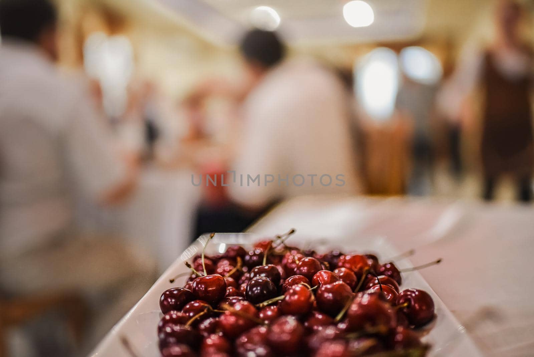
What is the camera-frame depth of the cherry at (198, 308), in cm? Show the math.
Edge pixels: (183, 313), (206, 302)
Actual span parallel to the image plane ≈ 2.3 cm
Span in pixels = sqrt((206 - 183)^2 + (313 - 302)^2) = 25 px
Focal length ≈ 380 px
Depth = focal length * actual span / span in pixels = 380 * 2.3 / 25 = 35.0 cm
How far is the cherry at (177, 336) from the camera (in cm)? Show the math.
Edge pixels: (158, 336), (200, 336)
Actual span parallel to the image plane ≈ 3.3 cm
Span in pixels = 200 - 158 = 42 px
Depth = focal length * actual span / span in pixels = 380 * 3.3 / 42 = 29.9 cm
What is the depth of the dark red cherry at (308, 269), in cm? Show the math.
Edge pixels: (300, 259), (322, 269)
Actual span parallel to the image plane ≈ 2.5 cm
Span in pixels = sqrt((322 - 300)^2 + (269 - 259)^2) = 24 px
Depth = focal length * actual span / span in pixels = 380 * 2.5 / 24 = 39.6 cm
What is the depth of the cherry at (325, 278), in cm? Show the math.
Edge pixels: (311, 284), (338, 277)
Actual span parallel to the image plane ≈ 2.7 cm
Span in pixels = sqrt((338 - 311)^2 + (284 - 277)^2) = 28 px
Depth = focal length * actual span / span in pixels = 380 * 2.7 / 28 = 36.6 cm
